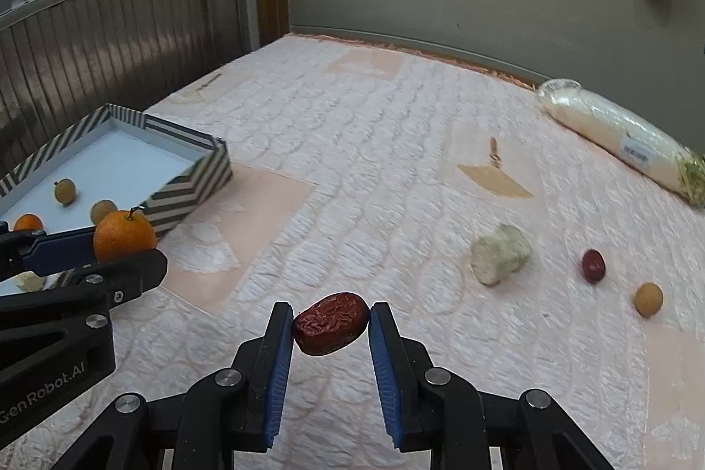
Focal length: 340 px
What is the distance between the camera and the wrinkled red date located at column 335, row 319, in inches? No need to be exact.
I'd estimate 5 inches.

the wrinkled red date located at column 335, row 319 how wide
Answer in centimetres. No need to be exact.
Roughly 2 centimetres.

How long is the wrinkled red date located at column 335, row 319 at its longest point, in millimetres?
It's about 28 millimetres long.

